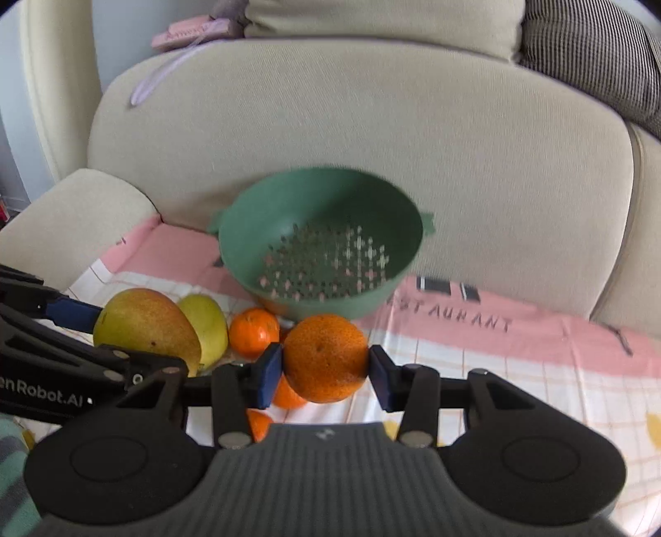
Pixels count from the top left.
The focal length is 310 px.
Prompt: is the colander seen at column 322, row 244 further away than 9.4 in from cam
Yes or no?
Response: yes

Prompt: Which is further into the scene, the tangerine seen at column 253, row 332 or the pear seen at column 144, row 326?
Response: It would be the tangerine.

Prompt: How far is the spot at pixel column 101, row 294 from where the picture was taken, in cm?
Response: Around 34 cm.

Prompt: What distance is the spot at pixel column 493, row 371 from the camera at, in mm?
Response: About 263 mm.

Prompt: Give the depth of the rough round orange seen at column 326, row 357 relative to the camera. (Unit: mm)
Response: 129 mm, roughly.

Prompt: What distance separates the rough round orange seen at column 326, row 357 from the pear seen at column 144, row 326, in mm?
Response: roughly 90 mm

